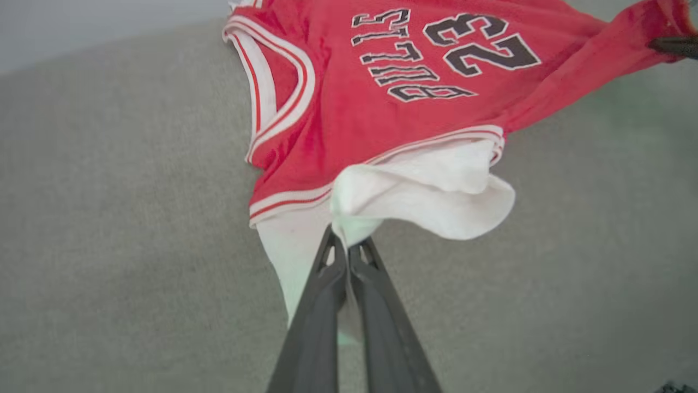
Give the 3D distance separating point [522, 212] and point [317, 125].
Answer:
19.0 cm
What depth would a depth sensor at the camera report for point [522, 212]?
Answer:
22.7 cm
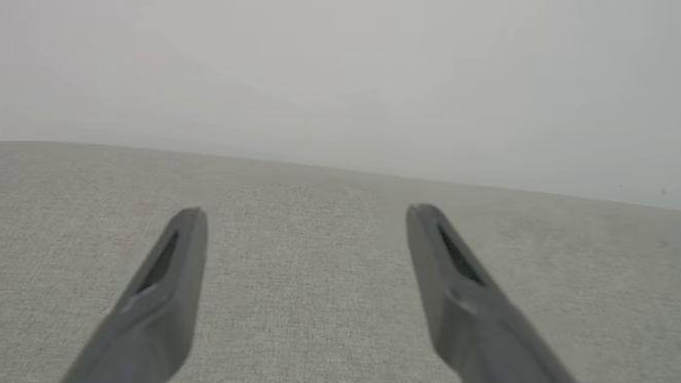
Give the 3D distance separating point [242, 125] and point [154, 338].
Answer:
60.3 cm
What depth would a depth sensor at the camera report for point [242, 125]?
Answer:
65.9 cm
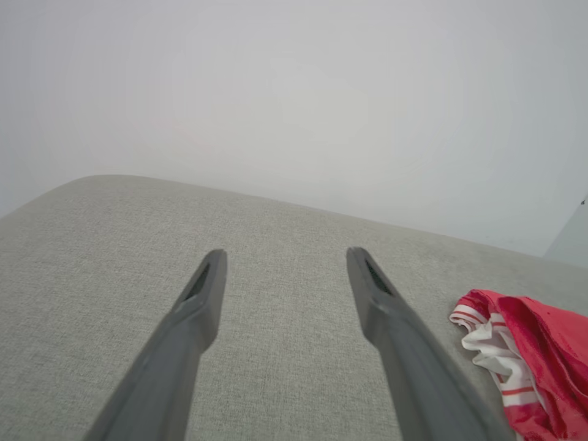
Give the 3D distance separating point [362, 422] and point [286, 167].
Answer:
51.2 cm
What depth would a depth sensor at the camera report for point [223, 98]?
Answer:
57.8 cm
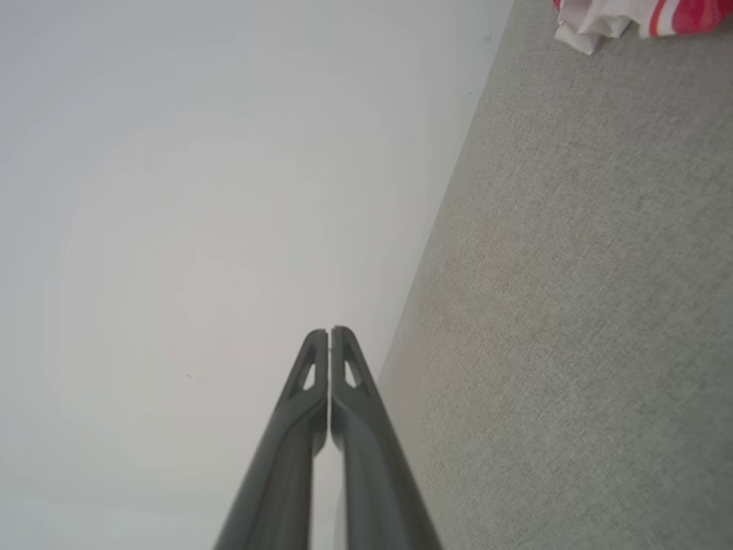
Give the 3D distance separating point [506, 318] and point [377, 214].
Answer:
39.6 cm
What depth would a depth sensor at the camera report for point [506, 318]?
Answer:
25.1 cm
